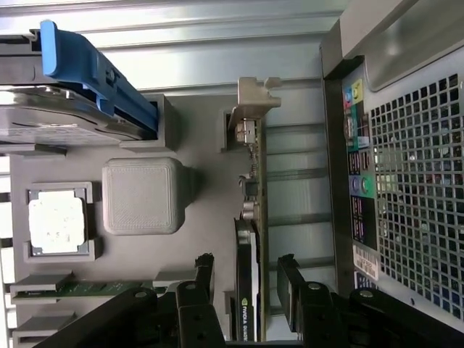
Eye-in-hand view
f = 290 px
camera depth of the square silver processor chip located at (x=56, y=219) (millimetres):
227
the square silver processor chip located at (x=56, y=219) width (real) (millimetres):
44
